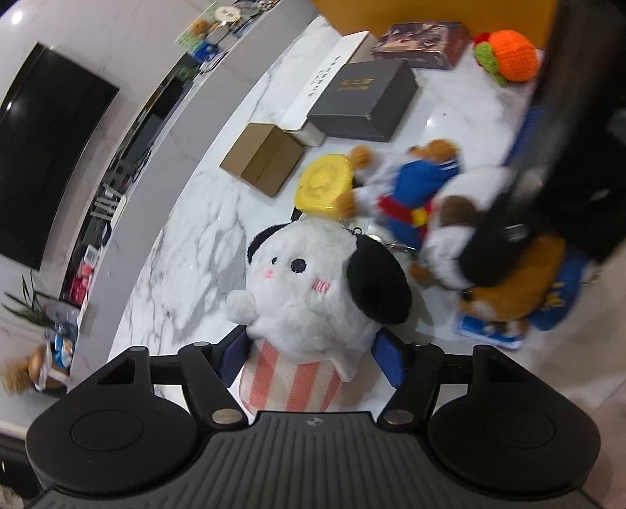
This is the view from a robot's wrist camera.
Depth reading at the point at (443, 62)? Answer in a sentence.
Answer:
The point at (443, 62) sits about 15.9cm away.
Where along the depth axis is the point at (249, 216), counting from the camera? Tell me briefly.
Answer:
Somewhere near 22.6cm.
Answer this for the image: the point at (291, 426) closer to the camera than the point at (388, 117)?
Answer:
Yes.
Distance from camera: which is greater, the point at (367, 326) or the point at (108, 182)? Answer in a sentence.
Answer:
The point at (108, 182) sits farther back.
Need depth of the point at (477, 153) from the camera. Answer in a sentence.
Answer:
The point at (477, 153) sits about 12.3cm away.
